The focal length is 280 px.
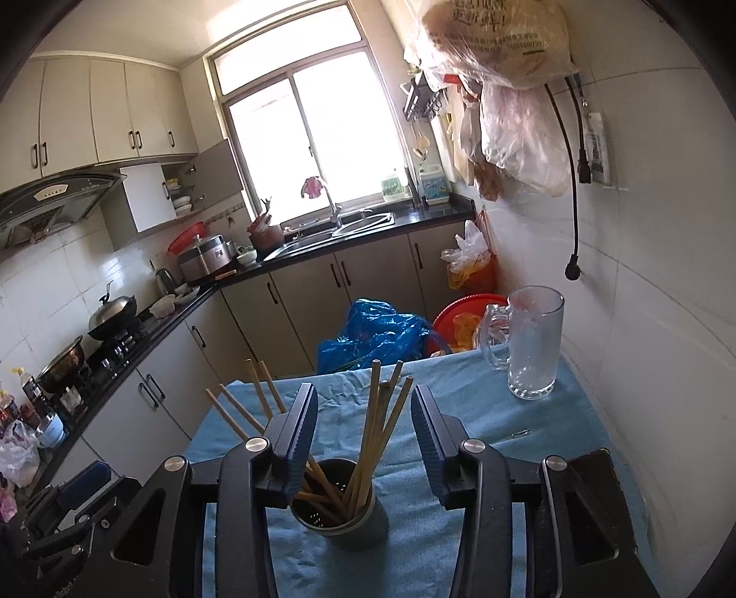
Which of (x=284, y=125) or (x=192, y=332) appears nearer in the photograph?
(x=192, y=332)

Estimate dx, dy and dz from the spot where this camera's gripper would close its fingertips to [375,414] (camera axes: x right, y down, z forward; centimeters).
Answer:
(0.8, 3.3, 6.5)

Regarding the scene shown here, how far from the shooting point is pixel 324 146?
1656 mm

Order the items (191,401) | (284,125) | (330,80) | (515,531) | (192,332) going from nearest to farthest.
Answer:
(515,531)
(191,401)
(192,332)
(330,80)
(284,125)

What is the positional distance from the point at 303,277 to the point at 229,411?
999 millimetres

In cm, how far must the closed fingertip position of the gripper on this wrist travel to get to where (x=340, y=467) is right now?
17.3

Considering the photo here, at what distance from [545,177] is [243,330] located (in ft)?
5.520

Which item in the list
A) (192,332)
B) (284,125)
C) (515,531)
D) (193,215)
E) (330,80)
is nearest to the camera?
(515,531)

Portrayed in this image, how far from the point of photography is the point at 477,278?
42.74 inches

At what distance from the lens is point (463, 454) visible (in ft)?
0.240

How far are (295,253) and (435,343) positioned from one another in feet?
3.135

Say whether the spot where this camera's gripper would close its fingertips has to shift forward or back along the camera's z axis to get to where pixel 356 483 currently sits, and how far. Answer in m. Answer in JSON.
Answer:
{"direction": "forward", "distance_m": 0.094}

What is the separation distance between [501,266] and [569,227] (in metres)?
0.585

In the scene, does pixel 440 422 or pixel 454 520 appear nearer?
pixel 440 422

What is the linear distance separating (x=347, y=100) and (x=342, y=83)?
154 mm

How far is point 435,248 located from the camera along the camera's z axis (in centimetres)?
130.1

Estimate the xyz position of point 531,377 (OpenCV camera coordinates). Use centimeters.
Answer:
(24.5, 8.6, 35.1)

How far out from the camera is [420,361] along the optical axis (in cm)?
51.6

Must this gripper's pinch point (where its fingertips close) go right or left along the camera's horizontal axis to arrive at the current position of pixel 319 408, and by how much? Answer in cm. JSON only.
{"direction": "left", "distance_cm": 7.8}

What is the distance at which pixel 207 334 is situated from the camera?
1.338 m

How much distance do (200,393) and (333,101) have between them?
1.956 metres

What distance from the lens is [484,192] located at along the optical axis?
79.7 centimetres

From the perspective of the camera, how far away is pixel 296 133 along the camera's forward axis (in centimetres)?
162.1

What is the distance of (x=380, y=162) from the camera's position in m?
1.679

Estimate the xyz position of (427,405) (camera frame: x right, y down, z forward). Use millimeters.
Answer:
(24, 33, 100)

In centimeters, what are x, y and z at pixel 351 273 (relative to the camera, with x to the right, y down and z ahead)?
(-6.0, -22.1, 140.6)

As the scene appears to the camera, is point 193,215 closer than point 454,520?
No
